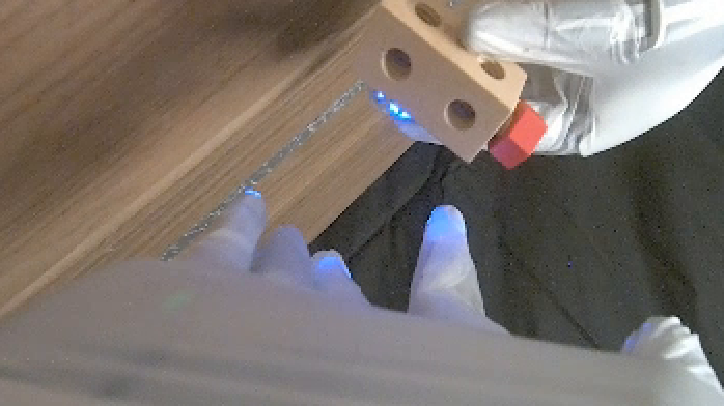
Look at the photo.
If the arm reached for the image centre instead of the red cap near (x=511, y=148), which way would it need to shift to reach the red cap near (x=511, y=148), right or left?
Right.
To set a cup down right next to the red cap near (x=511, y=148), which side of the image should it go on, left or right?
Right.
